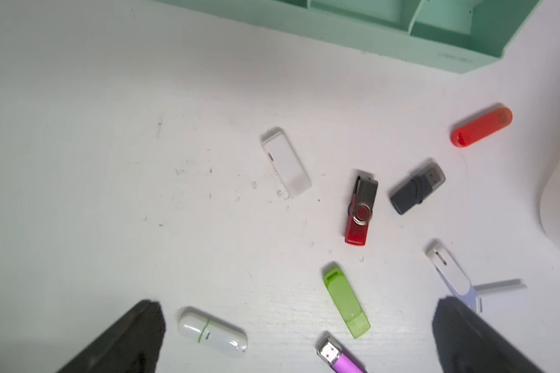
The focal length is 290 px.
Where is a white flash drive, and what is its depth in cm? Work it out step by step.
Pixel: (198, 328)
Endpoints: (179, 319), (246, 348)
Span in the image = √((246 - 179)² + (348 - 319)²) = 73 px
Real span ≈ 5.8 cm
Depth = focal length × real span / span in the image = 290 × 5.8 / 73 = 23.0 cm
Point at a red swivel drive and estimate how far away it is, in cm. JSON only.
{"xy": [495, 119], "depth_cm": 26.8}
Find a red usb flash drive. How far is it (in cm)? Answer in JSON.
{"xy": [361, 208], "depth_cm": 24.5}
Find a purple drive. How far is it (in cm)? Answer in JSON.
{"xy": [329, 349], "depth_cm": 24.5}
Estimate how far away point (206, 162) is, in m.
0.235
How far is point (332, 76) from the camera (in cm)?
25.2
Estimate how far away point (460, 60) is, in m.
0.242
